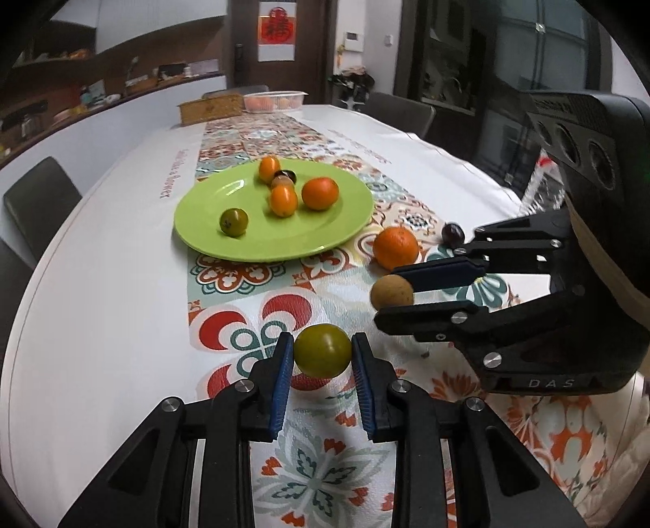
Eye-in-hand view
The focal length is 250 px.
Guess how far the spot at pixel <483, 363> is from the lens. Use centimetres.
7.5 cm
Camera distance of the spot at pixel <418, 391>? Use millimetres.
75 mm
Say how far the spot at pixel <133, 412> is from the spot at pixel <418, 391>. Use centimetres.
16.9 cm
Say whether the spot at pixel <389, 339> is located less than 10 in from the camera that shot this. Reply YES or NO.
YES
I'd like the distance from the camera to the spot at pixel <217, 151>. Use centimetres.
44.4 cm
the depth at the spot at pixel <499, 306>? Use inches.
7.4 in
